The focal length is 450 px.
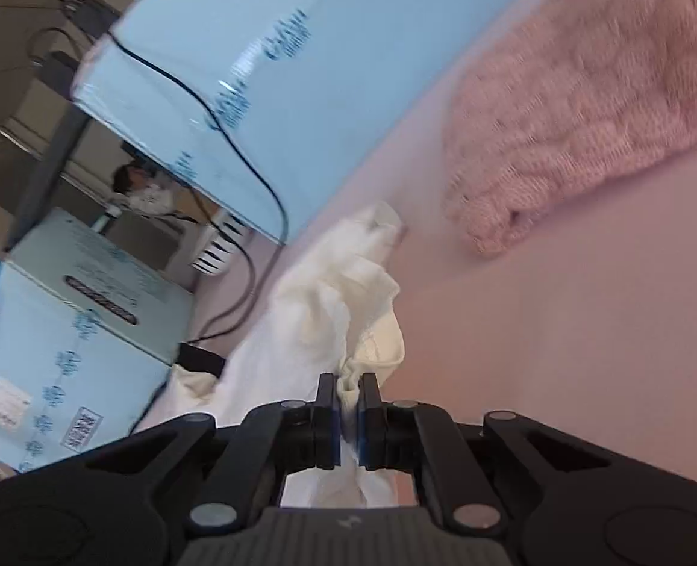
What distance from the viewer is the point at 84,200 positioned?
3473mm

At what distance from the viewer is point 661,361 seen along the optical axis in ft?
0.39

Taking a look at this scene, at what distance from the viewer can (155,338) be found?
22.13 inches

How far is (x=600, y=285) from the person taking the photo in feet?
0.51

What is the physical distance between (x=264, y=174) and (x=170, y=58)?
0.15m

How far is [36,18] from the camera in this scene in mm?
2452

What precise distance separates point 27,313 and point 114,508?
1.875 ft

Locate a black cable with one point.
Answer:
[253,170]

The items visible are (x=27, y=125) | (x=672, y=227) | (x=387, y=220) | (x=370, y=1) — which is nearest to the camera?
(x=672, y=227)

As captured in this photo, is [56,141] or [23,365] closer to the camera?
[56,141]

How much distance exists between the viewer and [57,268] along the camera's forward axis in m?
0.50

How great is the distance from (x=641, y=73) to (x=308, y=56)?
306 mm

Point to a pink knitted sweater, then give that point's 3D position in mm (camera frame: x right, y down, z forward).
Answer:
(635, 78), at (121, -85, 146)

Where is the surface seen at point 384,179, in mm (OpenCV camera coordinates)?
(31, -88, 376)

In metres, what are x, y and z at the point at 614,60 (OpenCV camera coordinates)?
(0.116, -0.097, 0.154)

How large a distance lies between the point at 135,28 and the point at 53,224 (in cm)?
34.8

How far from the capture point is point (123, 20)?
326 millimetres

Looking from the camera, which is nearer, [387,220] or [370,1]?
[387,220]

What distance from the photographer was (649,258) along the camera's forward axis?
140mm
